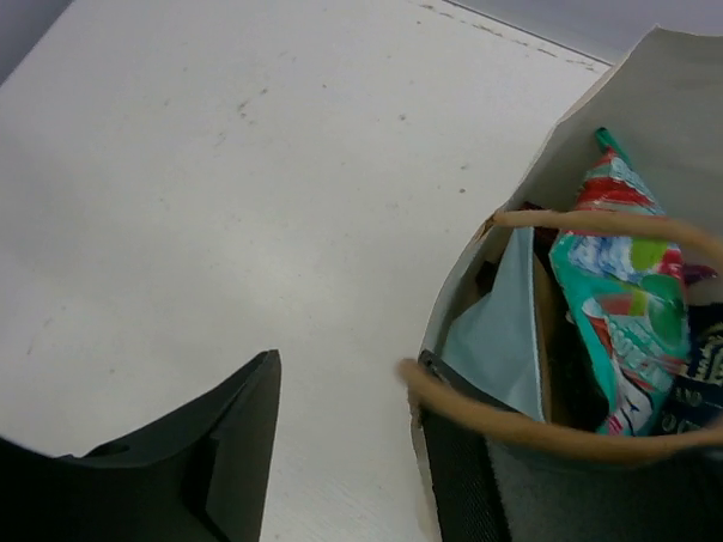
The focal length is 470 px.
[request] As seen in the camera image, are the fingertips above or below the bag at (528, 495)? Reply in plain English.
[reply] In the camera image, the fingertips are above the bag at (528, 495).
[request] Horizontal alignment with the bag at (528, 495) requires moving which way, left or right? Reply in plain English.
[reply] Easy: right.
